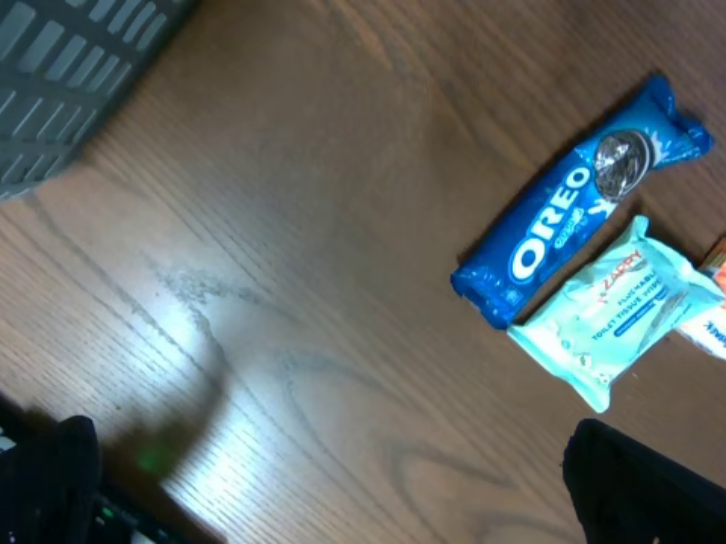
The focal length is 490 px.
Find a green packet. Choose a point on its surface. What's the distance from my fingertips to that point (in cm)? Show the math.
Where the fingertips would meet: at (323, 446), depth ~ 9.5 cm
Green packet: at (639, 292), depth ~ 32.2 cm
Forward = object depth - fingertip depth = 32.2 - 9.5 = 22.7 cm
Right of the fingertips ~ 20.6 cm
Down from the fingertips ~ -2.1 cm
Total distance = sqrt(forward**2 + right**2 + down**2) = sqrt(22.7**2 + 20.6**2 + (-2.1)**2) = 30.7 cm
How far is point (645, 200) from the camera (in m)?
0.35
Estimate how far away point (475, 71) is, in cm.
34.3
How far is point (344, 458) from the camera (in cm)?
38.7
